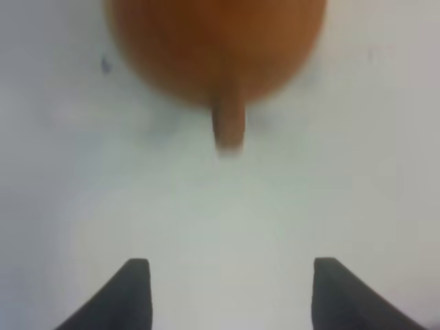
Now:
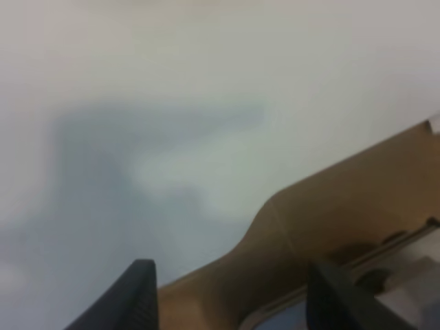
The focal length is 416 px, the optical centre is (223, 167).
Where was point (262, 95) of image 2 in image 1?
[259, 254]
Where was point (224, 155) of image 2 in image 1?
[206, 313]
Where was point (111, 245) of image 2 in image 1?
out of view
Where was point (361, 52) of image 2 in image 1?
[387, 211]
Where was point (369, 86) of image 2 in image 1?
[385, 251]
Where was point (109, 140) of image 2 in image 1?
[77, 289]
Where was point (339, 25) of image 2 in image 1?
[369, 176]
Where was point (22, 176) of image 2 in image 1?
out of view
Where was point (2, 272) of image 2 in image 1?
out of view
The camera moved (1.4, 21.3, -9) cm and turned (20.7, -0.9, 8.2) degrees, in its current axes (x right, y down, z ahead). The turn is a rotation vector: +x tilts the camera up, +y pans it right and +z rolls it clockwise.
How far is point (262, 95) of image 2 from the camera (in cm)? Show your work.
Same point in image 1: (259, 254)
Lens distortion: small
With the camera's turn undone = (259, 254) rotated by (-20.7, 0.9, -8.2) degrees = (298, 424)
Parallax in y = 424 - 95 = 329 px
Pixels from centre = 424 - 167 = 257 px
Depth = (focal length * move down - pixels from centre * move ahead) / parallax = (416 * 21.3 - 257 * (-9)) / 329 = (8860.8 - (-2313)) / 329 = 11173.8 / 329 = 34.0 cm
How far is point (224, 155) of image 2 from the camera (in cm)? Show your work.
Same point in image 1: (206, 313)
Lens distortion: small
With the camera's turn undone = (206, 313) rotated by (-20.7, 0.9, -8.2) degrees = (248, 517)
Parallax in y = 517 - 155 = 362 px
Pixels from centre = 517 - 167 = 350 px
Depth = (focal length * move down - pixels from centre * move ahead) / parallax = (416 * 21.3 - 350 * (-9)) / 362 = (8860.8 - (-3150)) / 362 = 12010.8 / 362 = 33.2 cm
